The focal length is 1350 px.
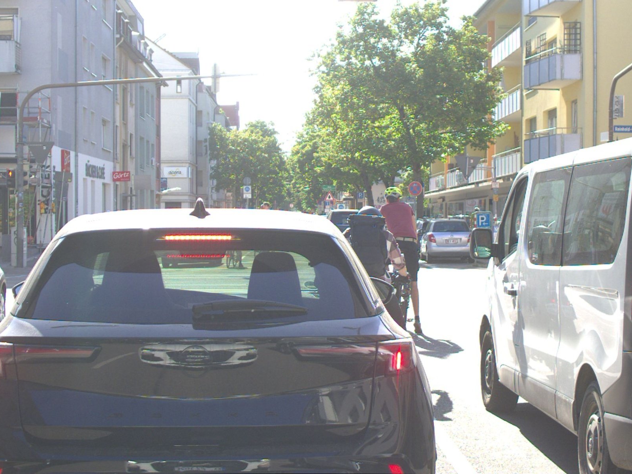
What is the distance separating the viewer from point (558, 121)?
5490 centimetres

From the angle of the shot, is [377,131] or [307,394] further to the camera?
[377,131]

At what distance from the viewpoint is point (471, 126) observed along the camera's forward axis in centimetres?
5427

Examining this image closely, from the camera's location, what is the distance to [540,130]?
5917cm

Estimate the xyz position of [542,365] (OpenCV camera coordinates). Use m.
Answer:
(1.44, 0.81, 8.65)

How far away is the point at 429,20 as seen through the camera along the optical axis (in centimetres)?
5653

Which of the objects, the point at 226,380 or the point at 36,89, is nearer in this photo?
the point at 226,380

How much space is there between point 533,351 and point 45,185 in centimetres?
3921

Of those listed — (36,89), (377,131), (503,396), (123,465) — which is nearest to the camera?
(123,465)

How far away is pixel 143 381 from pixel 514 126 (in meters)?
55.3

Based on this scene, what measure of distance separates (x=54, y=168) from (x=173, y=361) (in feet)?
134

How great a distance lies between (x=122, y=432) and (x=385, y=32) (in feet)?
170

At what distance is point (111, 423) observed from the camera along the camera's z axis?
4.58 meters

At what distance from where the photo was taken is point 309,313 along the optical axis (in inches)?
194

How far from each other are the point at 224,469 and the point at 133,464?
0.31 m

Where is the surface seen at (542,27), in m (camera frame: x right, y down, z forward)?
(9.69, -8.89, 57.94)

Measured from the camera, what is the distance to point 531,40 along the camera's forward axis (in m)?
60.2

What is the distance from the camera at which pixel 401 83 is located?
54.3 meters

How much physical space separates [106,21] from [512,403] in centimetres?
4883

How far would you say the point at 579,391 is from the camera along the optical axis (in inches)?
300

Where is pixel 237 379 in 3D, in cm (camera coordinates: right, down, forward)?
(-26, 47, 452)

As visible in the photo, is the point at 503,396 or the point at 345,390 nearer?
the point at 345,390

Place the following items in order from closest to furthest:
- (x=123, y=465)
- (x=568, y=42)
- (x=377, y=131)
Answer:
(x=123, y=465) → (x=568, y=42) → (x=377, y=131)
